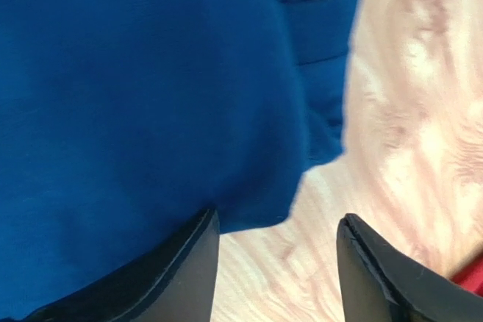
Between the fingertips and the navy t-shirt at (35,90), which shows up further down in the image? the fingertips
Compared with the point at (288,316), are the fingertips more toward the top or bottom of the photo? top
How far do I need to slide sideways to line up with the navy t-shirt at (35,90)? left by 0.065 meters
